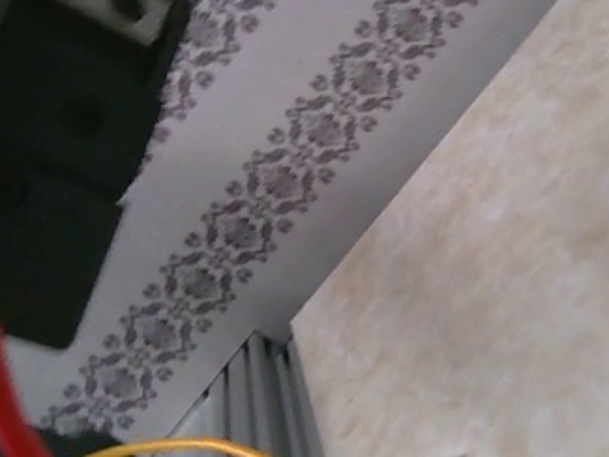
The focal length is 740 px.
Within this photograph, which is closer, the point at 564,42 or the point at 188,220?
the point at 564,42

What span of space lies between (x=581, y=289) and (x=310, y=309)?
0.313 m

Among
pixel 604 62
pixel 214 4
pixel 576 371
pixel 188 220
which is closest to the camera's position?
pixel 576 371

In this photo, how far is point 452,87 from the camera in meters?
0.654

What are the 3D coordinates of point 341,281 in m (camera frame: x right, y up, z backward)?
(0.031, -0.042, -0.588)

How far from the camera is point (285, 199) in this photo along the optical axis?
665 mm

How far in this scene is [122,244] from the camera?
66.1 centimetres

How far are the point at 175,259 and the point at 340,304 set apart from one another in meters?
0.180

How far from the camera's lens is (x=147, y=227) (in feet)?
2.164

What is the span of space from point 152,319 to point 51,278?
586 mm

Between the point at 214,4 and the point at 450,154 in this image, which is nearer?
the point at 450,154

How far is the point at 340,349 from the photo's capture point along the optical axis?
0.511m

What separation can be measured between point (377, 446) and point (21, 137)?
319 mm

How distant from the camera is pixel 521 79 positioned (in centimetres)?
53.6

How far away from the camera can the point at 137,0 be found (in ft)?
0.427

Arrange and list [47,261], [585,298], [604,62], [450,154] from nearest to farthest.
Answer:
[47,261] < [585,298] < [604,62] < [450,154]

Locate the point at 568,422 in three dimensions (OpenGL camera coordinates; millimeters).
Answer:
(104, -77, -281)

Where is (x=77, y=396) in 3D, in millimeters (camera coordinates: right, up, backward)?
(-202, -151, -693)

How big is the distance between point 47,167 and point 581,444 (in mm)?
229

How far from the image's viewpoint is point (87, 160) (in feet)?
0.379

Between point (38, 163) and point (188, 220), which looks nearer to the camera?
point (38, 163)

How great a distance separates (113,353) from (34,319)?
60.2cm

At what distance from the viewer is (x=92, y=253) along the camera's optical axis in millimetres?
112
